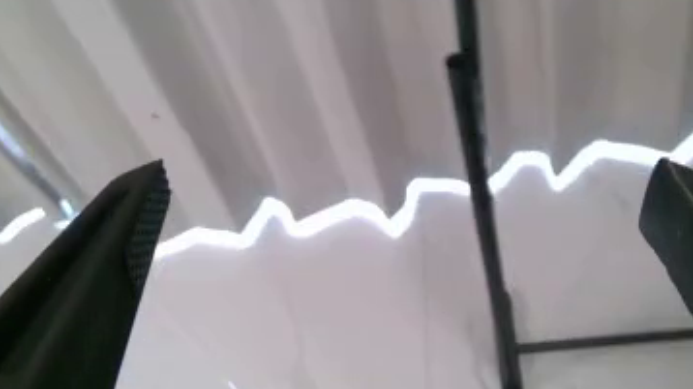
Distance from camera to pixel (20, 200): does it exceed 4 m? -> No
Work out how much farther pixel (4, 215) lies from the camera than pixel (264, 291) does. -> 0.32 m
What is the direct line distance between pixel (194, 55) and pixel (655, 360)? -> 1.04 m
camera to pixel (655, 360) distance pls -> 1.11 m
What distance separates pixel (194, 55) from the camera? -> 1.26 m
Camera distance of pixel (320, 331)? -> 1.28 m
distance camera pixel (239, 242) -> 1.46 m
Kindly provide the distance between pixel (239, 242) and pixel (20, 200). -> 0.64 m
